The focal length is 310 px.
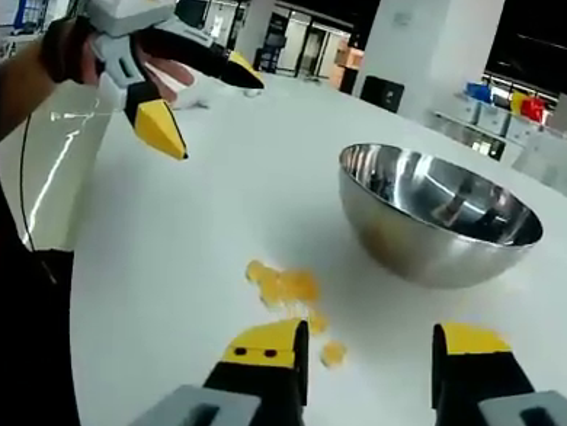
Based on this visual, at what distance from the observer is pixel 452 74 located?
2.472m

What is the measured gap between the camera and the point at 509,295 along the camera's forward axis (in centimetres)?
24.9

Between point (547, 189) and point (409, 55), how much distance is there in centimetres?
236.3

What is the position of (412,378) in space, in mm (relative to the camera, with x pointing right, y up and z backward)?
(75, -112, -167)

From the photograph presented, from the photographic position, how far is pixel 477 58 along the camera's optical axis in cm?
250.2

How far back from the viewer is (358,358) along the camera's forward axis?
0.182 m

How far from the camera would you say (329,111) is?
99.2 cm

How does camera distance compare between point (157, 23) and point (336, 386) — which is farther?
point (157, 23)

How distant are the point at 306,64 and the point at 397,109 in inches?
139.22

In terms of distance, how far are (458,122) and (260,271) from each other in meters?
2.639

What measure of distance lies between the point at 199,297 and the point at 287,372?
147mm

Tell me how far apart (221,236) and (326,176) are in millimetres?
229

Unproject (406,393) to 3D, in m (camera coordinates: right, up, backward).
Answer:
(0.067, -0.116, -0.157)

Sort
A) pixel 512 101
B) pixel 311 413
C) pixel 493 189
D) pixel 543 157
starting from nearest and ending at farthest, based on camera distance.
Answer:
pixel 311 413 → pixel 493 189 → pixel 543 157 → pixel 512 101

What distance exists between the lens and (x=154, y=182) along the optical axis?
335mm

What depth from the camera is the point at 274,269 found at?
25.0 cm

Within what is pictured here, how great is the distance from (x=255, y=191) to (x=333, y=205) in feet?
0.320

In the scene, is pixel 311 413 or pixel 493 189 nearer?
pixel 311 413

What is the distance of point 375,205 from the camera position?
0.196m

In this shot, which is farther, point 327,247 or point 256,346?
point 327,247

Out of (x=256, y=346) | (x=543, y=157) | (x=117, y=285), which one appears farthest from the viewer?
(x=543, y=157)

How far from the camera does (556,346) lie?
0.178 metres

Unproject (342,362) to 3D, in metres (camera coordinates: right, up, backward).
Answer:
(0.032, -0.097, -0.178)
